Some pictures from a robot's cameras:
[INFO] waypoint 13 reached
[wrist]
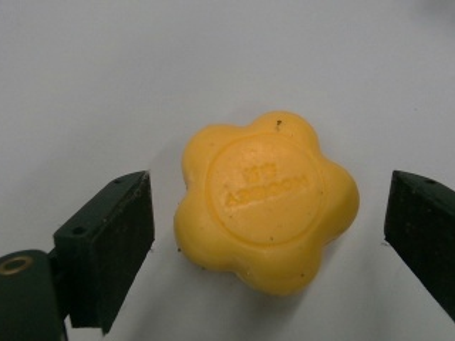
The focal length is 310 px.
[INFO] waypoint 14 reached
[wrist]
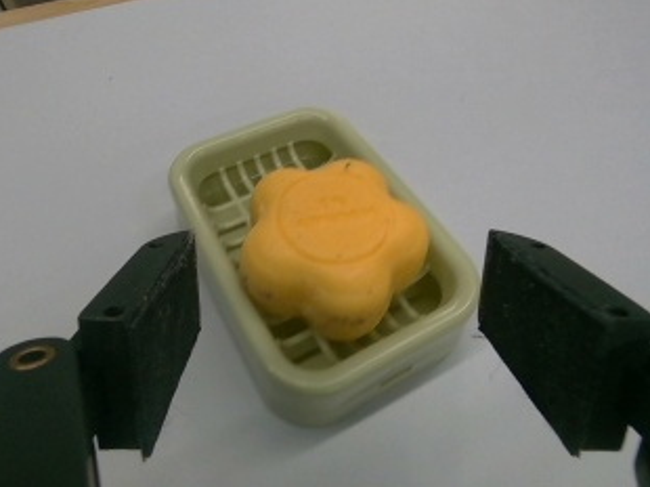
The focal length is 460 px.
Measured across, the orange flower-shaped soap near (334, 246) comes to 60 millimeters.
